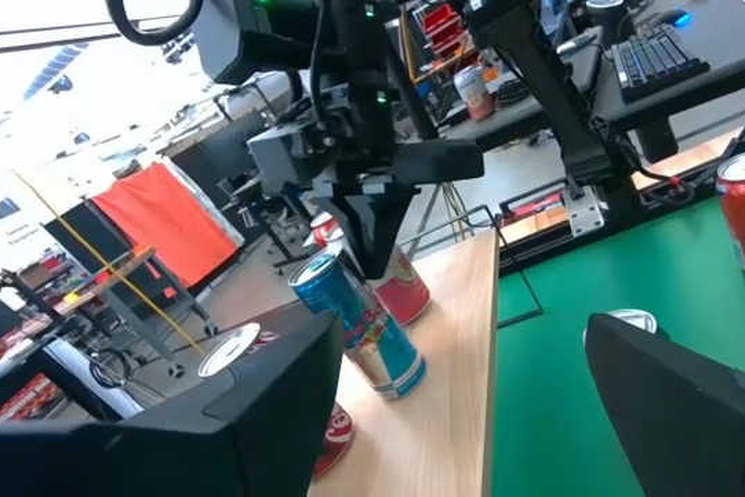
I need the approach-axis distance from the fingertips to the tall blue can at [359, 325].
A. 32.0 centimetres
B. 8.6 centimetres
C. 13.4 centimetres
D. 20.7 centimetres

D

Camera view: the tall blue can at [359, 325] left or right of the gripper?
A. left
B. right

A

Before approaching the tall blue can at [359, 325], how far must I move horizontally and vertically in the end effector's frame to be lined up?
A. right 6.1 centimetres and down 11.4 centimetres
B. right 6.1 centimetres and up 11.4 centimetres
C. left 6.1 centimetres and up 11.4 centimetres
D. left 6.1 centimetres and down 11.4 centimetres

D

